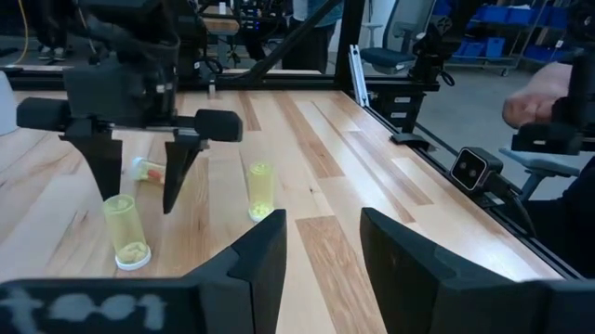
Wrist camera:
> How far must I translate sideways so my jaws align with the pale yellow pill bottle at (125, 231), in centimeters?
14.7 cm to the left
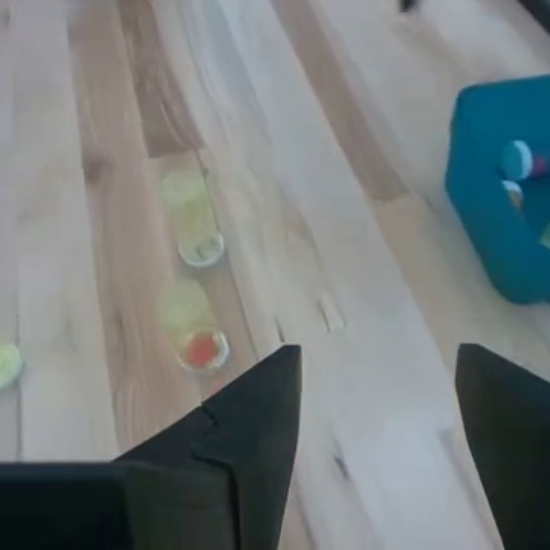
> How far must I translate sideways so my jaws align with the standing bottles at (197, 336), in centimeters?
8.4 cm to the left
